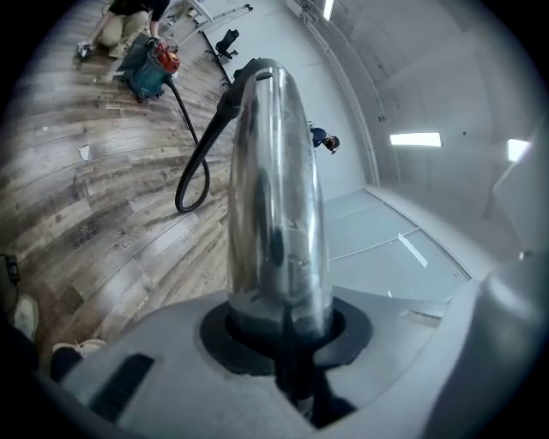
> Range to point (215, 198), in meters? Just the number.
1.24
> Give me the depth of point (170, 296). [meters] Just the number.
0.57
> Is point (207, 224) set back farther from the camera than point (353, 157)? Yes or no?
No
> Camera-to-point (341, 124) range, in meters? Just the number.
2.70
> Find the distance between point (226, 144) and the camera. [meters] Just the number.
1.74
> camera to point (375, 267) distance pls
[meters] Just the number.
1.35
